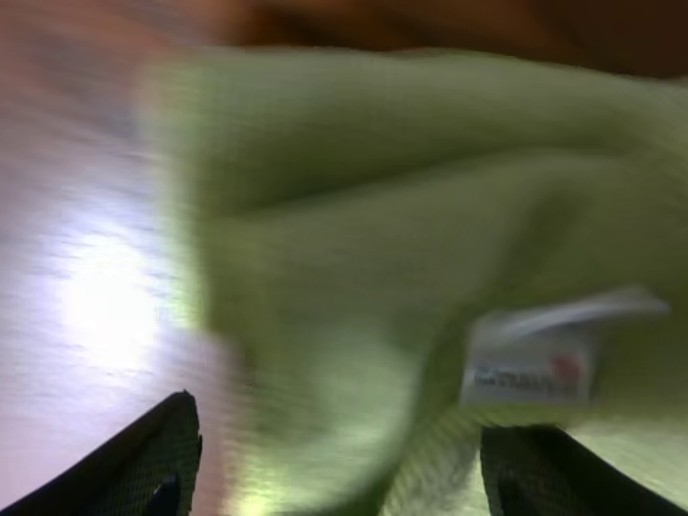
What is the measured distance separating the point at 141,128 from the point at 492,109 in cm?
7.2

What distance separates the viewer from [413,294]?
0.358 feet

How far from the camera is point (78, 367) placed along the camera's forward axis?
4.51 inches

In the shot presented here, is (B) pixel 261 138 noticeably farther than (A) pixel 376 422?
No

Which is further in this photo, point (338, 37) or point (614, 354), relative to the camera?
point (614, 354)

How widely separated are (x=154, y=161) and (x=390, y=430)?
87 millimetres

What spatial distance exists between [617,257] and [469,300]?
1.37 inches

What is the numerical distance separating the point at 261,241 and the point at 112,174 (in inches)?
1.34

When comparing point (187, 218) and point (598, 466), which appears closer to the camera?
point (598, 466)

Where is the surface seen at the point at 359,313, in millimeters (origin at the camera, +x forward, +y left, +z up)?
(110, -3, -13)

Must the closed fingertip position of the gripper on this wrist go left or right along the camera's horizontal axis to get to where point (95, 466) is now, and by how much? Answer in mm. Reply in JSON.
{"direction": "left", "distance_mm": 32}

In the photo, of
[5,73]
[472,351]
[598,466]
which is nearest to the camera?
[598,466]

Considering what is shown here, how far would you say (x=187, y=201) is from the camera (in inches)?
3.93

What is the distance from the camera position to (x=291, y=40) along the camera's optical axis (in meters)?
0.09

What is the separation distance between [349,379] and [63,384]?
0.239ft

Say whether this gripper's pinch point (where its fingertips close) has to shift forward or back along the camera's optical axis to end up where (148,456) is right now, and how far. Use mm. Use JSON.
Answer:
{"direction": "back", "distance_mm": 25}

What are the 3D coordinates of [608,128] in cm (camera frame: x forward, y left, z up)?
(9.8, -5.5, 2.7)

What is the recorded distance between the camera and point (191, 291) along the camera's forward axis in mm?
109

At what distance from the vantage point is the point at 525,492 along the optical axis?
0.08 meters

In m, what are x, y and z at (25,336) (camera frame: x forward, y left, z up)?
(0.110, 0.077, -0.019)

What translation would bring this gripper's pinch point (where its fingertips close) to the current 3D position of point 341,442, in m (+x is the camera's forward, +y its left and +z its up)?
(0.028, -0.002, -0.014)

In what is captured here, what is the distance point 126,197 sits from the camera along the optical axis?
3.87 inches

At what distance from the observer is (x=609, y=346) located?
0.377 feet

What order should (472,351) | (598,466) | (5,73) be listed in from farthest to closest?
(472,351)
(5,73)
(598,466)

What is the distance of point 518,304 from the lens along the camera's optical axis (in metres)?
0.11

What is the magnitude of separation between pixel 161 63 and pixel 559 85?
0.08 meters

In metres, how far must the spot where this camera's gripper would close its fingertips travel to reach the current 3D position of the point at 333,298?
0.03
